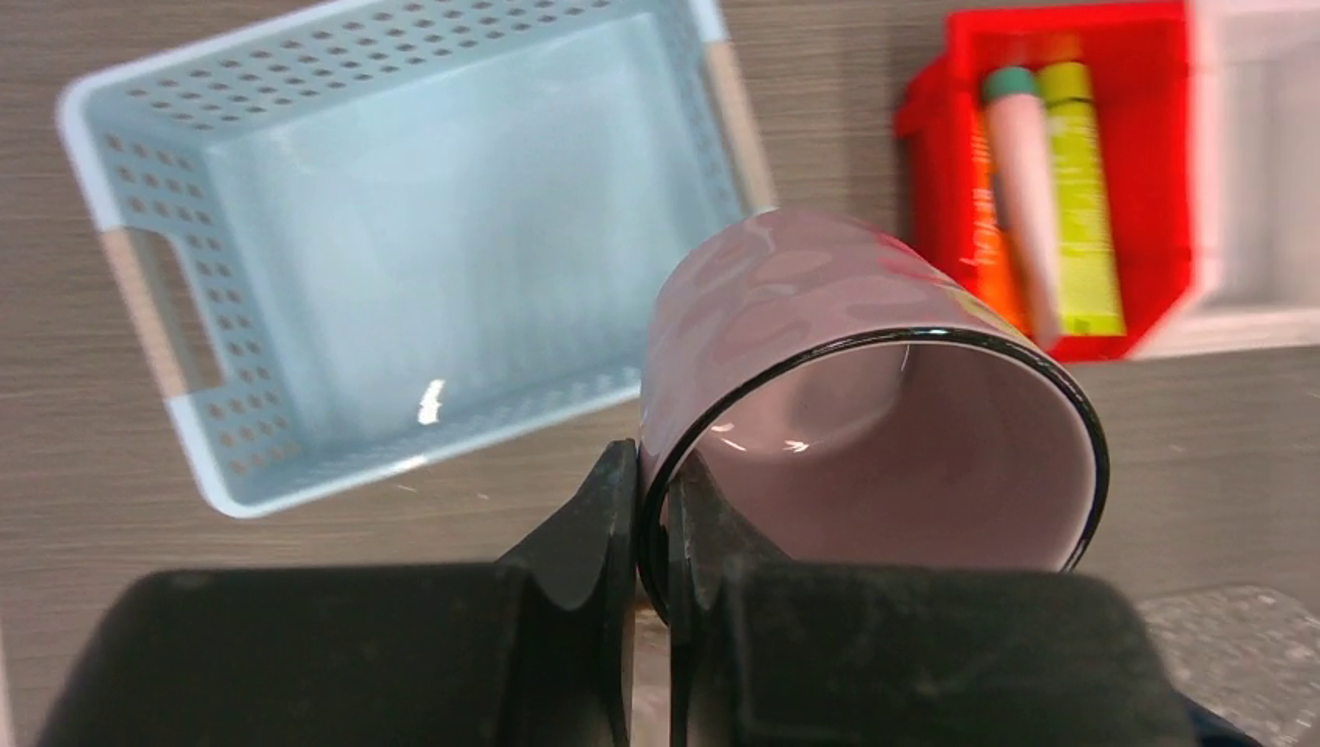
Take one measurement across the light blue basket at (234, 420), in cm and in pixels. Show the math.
Actual size: about 30.0 cm
Edge pixels: (128, 310), (753, 118)
Size in the image = sqrt((753 - 128)^2 + (310 - 118)^2) = 654 px
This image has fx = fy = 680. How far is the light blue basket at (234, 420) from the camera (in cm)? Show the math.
Depth = focal length * actual size / size in the image = 680 * 30.0 / 654 = 31.2 cm
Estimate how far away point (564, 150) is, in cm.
38.6
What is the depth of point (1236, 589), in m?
0.43
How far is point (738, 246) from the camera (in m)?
0.16
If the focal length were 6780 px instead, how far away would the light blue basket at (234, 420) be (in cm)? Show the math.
Depth = focal length * actual size / size in the image = 6780 * 30.0 / 654 = 311.0 cm
